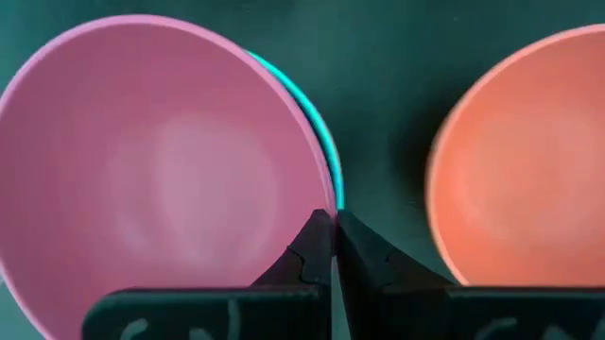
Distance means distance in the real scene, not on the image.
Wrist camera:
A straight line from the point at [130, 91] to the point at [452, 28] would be 0.19 metres long.
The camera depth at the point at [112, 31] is 0.11 metres.
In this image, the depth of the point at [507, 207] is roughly 0.19 metres.
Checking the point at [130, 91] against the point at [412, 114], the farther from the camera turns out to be the point at [412, 114].
